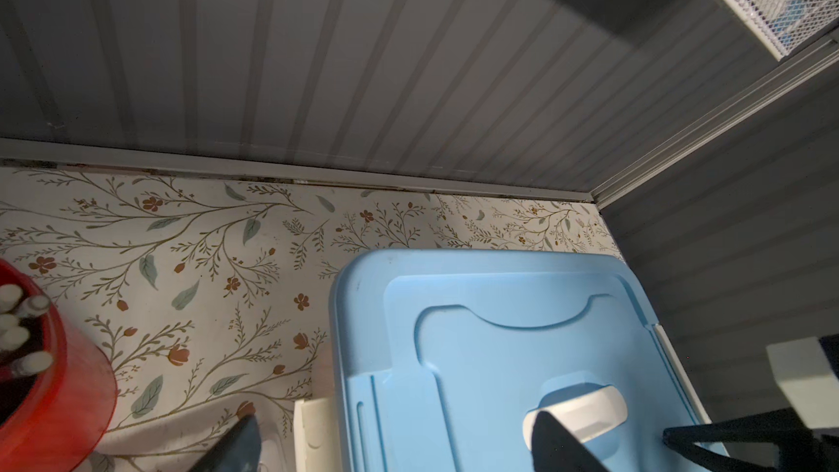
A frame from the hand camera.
[request] how much do we shift the wrist sideways to center the fingers on the red cup at column 53, row 381
[reply] 14.9 cm left
[request] How far forward is the red cup at column 53, row 381, measured from the fingertips along where the gripper points?
[reply] 4.4 cm
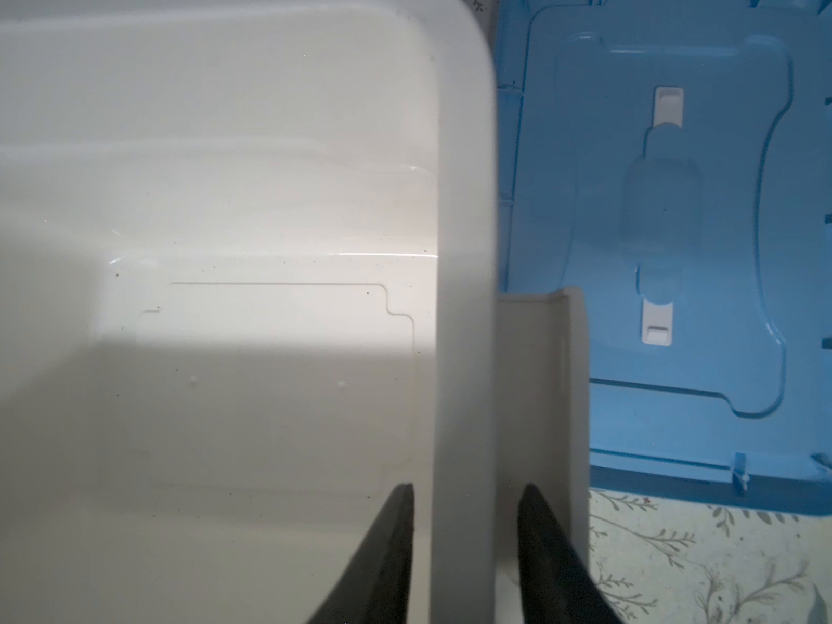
[request] how much do we shift the wrist sideways to center the fingers on the blue lid at column 688, row 216
[reply] 15.1 cm right
[request] How far forward is the blue lid at column 688, row 216, measured from the fingertips along where the gripper points?
[reply] 16.9 cm
